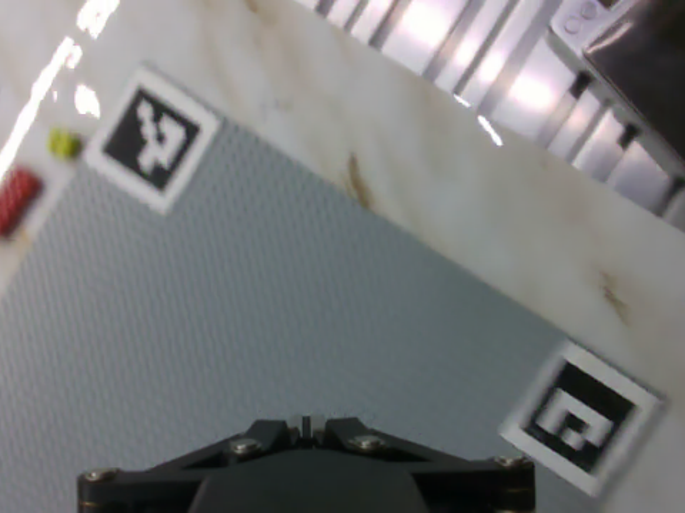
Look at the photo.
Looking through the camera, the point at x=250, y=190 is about 40.8 centimeters away.
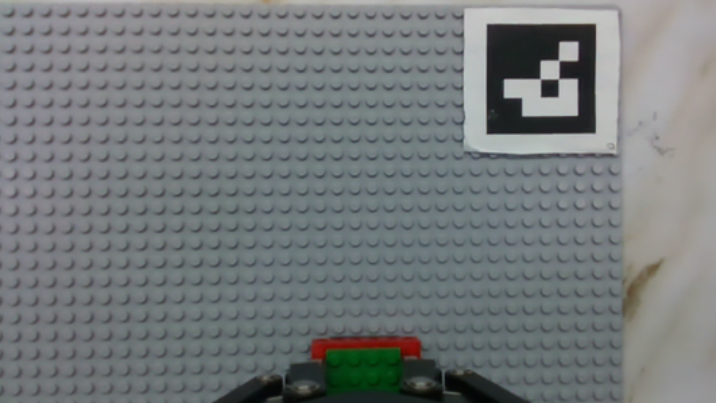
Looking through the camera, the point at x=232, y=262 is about 27.5 centimeters away.
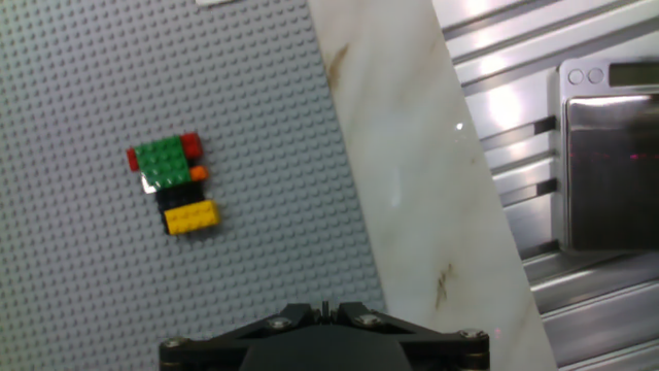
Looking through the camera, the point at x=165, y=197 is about 32.5 centimeters away.
